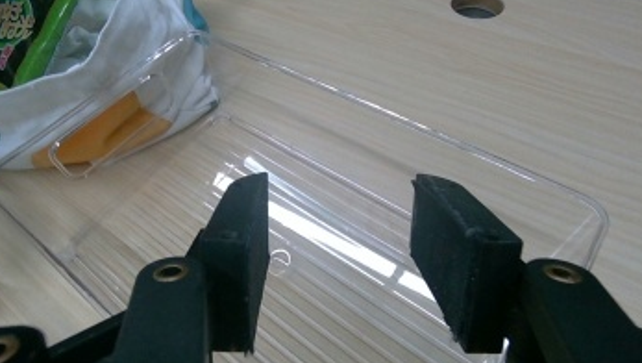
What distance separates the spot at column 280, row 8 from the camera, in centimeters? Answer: 41.4 centimeters.
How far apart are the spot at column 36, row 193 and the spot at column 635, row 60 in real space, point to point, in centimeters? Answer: 48.2 centimeters.
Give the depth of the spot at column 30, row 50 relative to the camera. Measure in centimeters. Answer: 29.9 centimeters.
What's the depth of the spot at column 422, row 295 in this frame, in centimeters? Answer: 22.8 centimeters.
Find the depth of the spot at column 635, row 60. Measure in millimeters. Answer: 334 millimeters.
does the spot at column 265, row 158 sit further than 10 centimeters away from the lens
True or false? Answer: True.
